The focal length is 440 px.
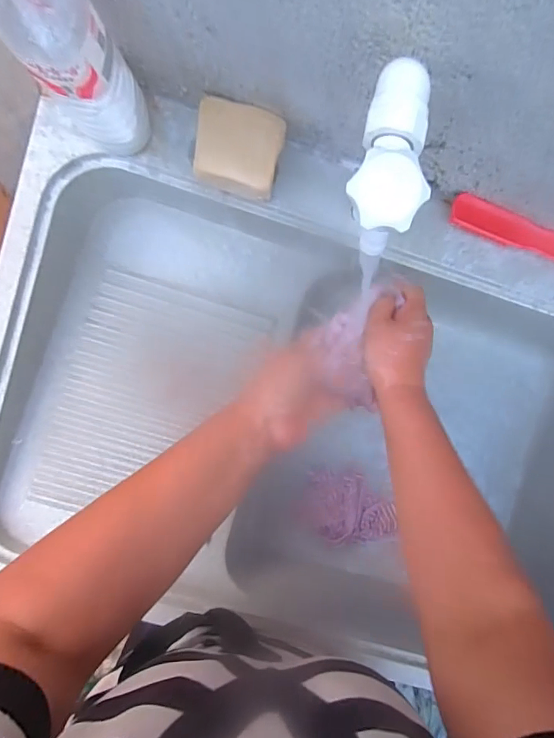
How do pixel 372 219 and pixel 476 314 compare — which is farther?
pixel 476 314

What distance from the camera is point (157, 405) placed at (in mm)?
596

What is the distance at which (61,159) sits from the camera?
1.727ft

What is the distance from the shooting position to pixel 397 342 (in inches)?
17.55

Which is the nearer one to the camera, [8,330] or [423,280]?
[8,330]

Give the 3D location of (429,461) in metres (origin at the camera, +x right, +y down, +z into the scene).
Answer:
(0.143, 0.088, 0.392)

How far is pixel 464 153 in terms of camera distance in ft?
1.37

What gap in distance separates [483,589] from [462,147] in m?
0.39

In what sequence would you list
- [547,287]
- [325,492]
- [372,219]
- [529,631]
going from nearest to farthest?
1. [372,219]
2. [529,631]
3. [547,287]
4. [325,492]

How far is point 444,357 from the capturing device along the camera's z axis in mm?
718

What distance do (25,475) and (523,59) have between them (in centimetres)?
64.2

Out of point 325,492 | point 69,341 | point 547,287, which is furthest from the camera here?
point 325,492

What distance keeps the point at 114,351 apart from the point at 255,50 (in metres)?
0.37

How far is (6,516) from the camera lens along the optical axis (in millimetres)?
567

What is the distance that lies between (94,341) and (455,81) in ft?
1.59

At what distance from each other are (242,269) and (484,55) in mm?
360

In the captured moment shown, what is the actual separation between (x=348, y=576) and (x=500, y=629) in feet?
1.27

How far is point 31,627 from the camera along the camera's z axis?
0.923 feet

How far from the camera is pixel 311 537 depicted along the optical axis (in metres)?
0.67

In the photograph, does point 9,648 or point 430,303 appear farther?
point 430,303

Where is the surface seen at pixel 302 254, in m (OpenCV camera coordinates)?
(0.037, -0.145, 0.582)

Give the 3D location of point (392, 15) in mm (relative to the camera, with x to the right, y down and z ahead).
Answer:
(79, -233, 305)

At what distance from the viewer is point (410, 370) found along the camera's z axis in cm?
42.8
